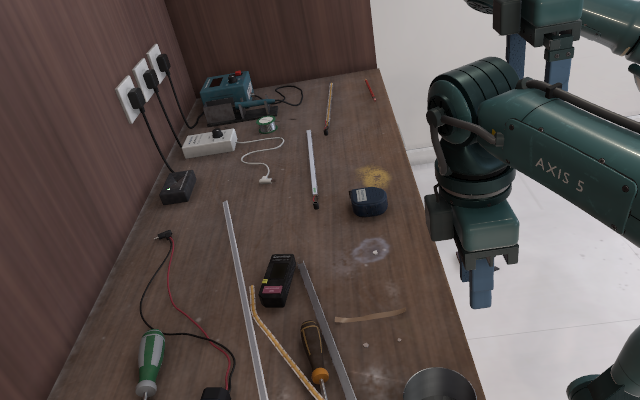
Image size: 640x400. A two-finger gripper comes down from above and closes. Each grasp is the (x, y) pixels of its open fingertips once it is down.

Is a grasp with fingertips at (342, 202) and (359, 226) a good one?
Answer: No

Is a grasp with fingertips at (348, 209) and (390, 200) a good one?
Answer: Yes

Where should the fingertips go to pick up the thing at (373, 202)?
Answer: [[347, 209], [392, 203]]

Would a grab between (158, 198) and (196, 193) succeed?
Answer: Yes

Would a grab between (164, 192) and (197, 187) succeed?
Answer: Yes

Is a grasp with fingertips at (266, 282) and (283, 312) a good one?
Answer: No

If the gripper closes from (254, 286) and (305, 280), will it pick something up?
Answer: Yes

